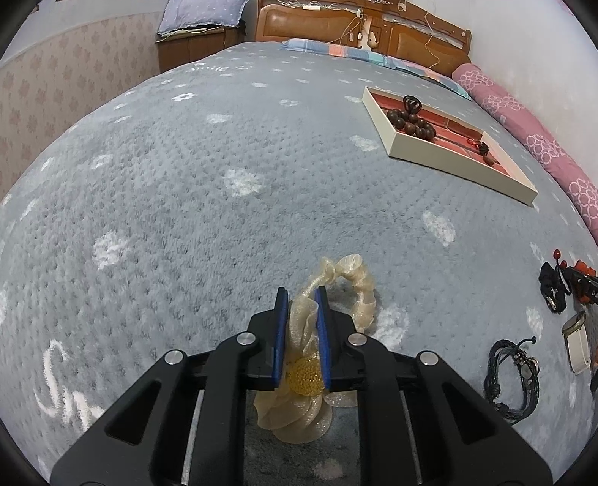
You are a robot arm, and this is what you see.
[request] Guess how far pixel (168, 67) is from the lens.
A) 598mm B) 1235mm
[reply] B) 1235mm
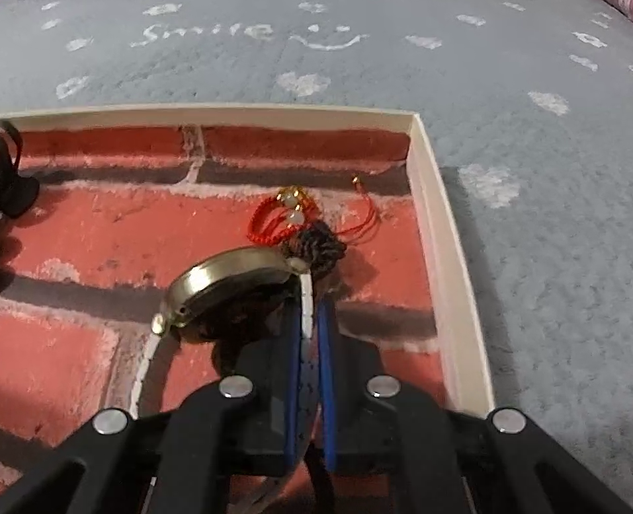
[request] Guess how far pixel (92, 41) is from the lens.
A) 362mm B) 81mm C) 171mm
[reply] A) 362mm
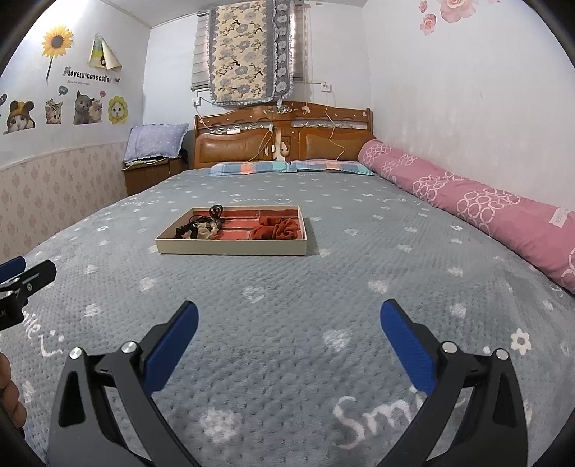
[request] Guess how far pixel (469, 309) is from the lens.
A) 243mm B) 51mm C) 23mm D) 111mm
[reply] A) 243mm
